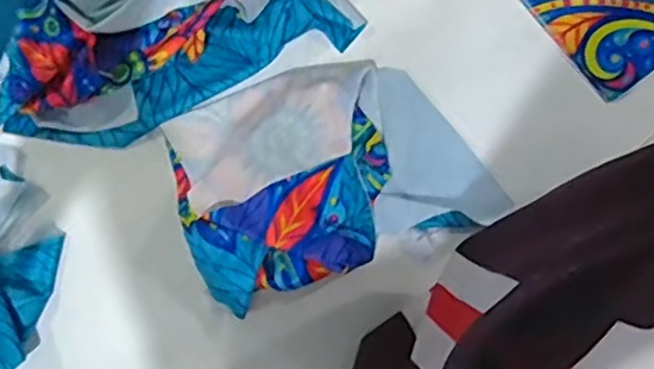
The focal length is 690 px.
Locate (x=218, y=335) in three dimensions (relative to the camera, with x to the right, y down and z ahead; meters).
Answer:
(-0.102, 0.141, 0.646)

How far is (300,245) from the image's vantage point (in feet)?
2.03

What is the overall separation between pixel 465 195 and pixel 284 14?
0.24 m

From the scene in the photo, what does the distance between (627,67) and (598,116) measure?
0.06 m

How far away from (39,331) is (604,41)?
2.002 ft

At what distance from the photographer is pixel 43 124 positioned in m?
0.66

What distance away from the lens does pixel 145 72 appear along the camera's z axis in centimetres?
66.4

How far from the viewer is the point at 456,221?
2.098 ft

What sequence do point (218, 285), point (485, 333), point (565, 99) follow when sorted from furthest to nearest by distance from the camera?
point (565, 99) > point (218, 285) > point (485, 333)

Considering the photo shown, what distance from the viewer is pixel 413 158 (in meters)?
0.65

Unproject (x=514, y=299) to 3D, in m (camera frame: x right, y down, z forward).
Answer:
(0.104, 0.064, 0.382)

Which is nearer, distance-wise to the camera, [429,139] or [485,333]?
[485,333]

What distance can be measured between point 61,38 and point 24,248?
199 mm

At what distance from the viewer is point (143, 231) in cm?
65.0

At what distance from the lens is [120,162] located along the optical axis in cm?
66.3

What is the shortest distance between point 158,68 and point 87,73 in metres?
0.07

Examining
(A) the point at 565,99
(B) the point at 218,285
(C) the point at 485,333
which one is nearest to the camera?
(C) the point at 485,333

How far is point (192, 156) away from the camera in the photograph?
661mm

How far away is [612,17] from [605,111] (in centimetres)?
9.7

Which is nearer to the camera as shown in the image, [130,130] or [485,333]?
[485,333]

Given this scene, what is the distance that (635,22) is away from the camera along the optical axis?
680 mm

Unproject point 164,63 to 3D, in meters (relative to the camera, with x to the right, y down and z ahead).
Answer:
(-0.159, -0.119, 0.676)

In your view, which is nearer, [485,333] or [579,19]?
[485,333]
